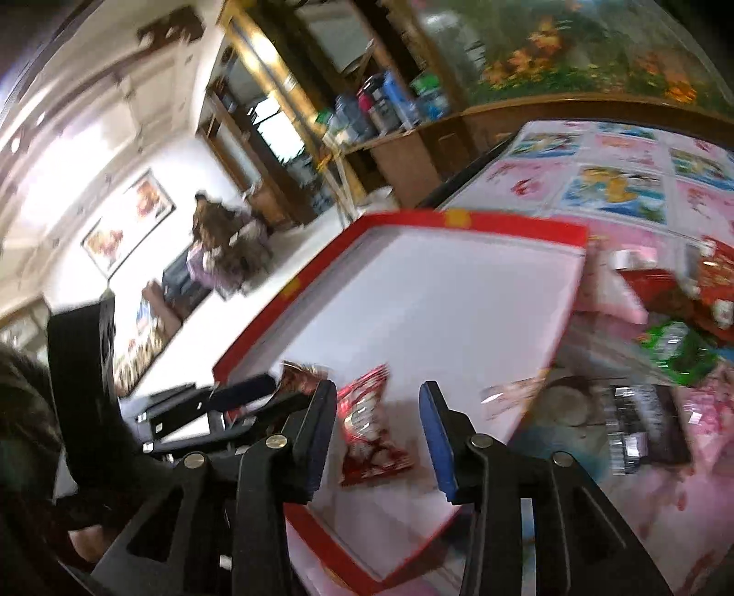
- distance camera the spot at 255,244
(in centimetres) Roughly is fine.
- ~295 centimetres
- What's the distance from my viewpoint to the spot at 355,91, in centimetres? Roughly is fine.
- ~152 centimetres
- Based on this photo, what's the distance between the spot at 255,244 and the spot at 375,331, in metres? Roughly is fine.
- ~3.16 metres
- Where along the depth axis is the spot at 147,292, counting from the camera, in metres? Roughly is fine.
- ~3.07 metres
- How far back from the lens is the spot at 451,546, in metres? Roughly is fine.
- ~0.10 metres
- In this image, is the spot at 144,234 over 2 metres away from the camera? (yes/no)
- yes
